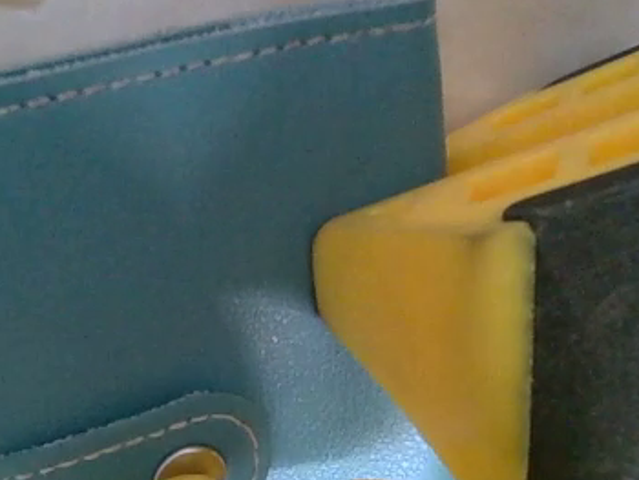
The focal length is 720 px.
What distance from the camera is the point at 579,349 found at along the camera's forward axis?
0.065m

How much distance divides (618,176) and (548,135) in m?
0.034

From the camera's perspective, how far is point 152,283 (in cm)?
8.4

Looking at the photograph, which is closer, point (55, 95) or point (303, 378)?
point (55, 95)

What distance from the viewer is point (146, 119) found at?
0.256ft

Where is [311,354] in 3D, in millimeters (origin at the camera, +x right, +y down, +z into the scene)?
(-1, 15, 96)

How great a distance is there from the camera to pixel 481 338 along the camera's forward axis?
68 millimetres

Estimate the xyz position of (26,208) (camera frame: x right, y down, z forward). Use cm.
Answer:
(-3.1, -0.3, 7.4)

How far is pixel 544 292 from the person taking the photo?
6.4cm

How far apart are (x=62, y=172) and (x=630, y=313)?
0.187 ft

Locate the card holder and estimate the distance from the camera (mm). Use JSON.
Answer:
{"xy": [161, 208], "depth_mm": 82}

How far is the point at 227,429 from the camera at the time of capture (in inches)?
3.57

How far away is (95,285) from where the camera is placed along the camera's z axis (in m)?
0.081

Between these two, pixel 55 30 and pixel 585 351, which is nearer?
pixel 585 351

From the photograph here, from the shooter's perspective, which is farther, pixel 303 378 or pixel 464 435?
pixel 303 378

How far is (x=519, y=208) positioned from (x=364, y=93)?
0.097 ft

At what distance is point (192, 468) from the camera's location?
0.296 ft

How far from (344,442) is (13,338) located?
4.9 cm
